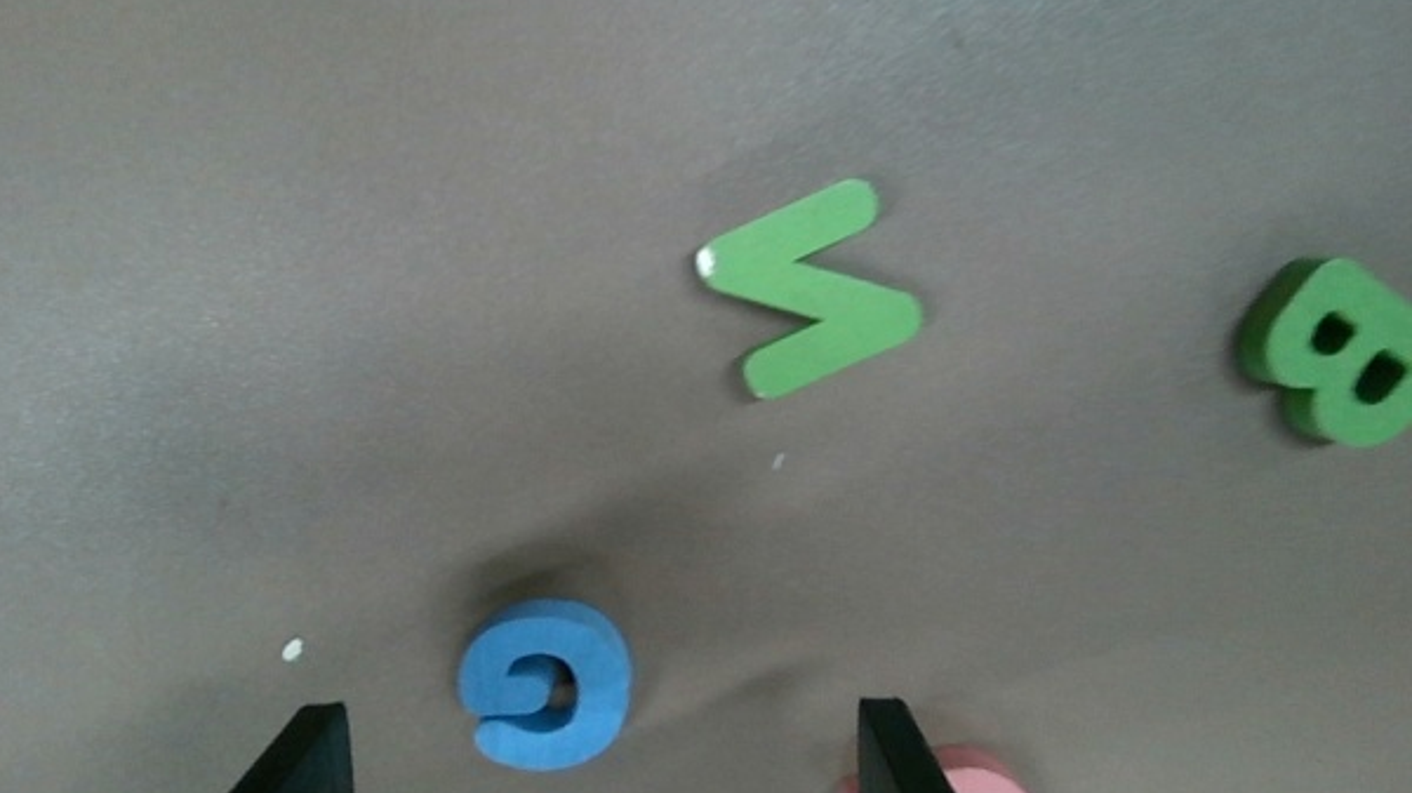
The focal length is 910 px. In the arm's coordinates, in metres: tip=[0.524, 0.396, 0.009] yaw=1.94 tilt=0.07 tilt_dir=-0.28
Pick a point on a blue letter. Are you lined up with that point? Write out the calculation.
Blue letter: at (547, 681)
Where the gripper would land: (606, 708)
Gap right in the picture ≈ -0.011 m
Gap up in the picture ≈ 0.004 m
Picture right, in the arm's axes = (cos(yaw), sin(yaw)) = (cos(1.94), sin(1.94)) = (-0.361, 0.933)
Picture up, in the arm's axes = (-sin(yaw), cos(yaw)) = (-0.933, -0.361)
Move = gap right × picture right + gap up × picture up = -0.011 × (-0.361, 0.933) + 0.004 × (-0.933, -0.361) = (0.000, -0.012) m
New position = tip + move = (0.524, 0.396) + (0.000, -0.012) = (0.524, 0.384) m
Distance to move = √(0.000² + (-0.012)²) = 0.012 m
Lined up (within 0.02 m)? 0.012 < 0.02, so yes
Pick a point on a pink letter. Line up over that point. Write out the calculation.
Pink letter: at (996, 789)
Where the gripper would land: (606, 708)
Gap right in the picture ≈ 0.073 m
Gap up in the picture ≈ -0.017 m
Picture right, in the arm's axes = (cos(yaw), sin(yaw)) = (cos(1.94), sin(1.94)) = (-0.361, 0.933)
Picture up, in the arm's axes = (-sin(yaw), cos(yaw)) = (-0.933, -0.361)
Move = gap right × picture right + gap up × picture up = 0.073 × (-0.361, 0.933) + (-0.017) × (-0.933, -0.361) = (-0.010, 0.074) m
New position = tip + move = (0.524, 0.396) + (-0.010, 0.074) = (0.514, 0.470) m
Distance to move = √((-0.010)² + 0.074²) = 0.075 m
Already lined up (within 0.02 m)? 0.075 ≥ 0.02, so no
